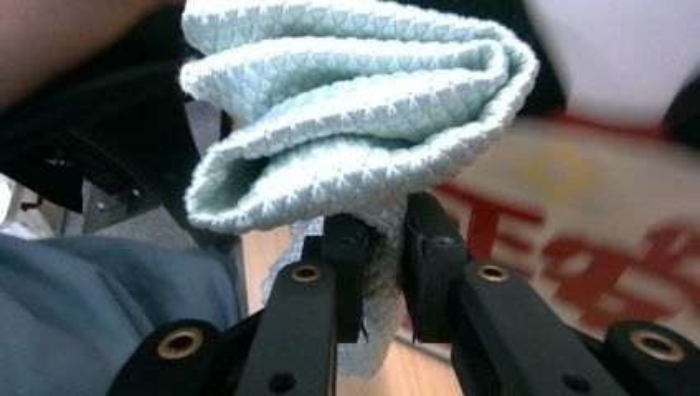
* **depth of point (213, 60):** 3 inches
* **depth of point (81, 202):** 46 inches
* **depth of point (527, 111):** 4 inches
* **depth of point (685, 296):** 4 inches
